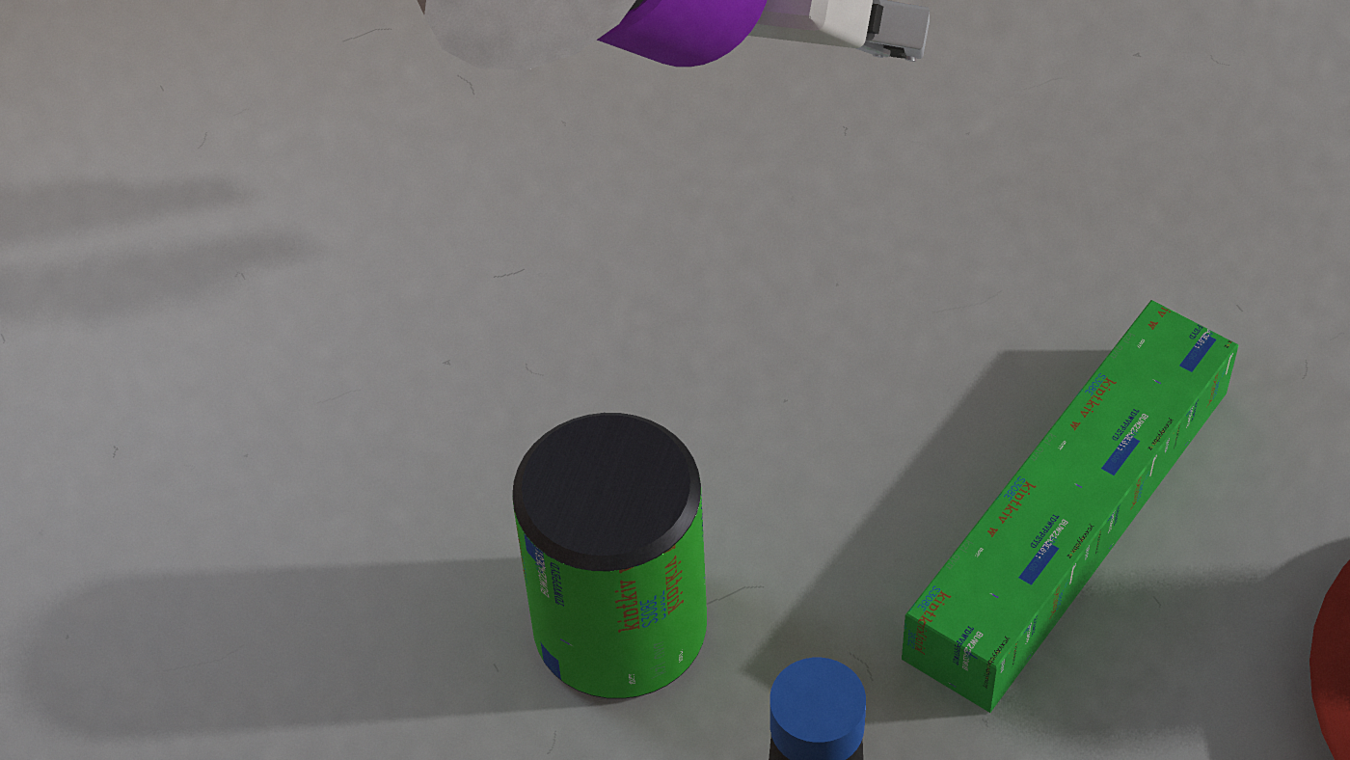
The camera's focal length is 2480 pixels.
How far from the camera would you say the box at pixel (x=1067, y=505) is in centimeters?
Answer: Around 104.0 cm.
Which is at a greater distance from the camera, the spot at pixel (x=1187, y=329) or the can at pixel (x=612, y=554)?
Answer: The spot at pixel (x=1187, y=329), it's more distant.
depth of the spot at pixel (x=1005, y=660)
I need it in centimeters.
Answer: 100.1 cm from the camera.
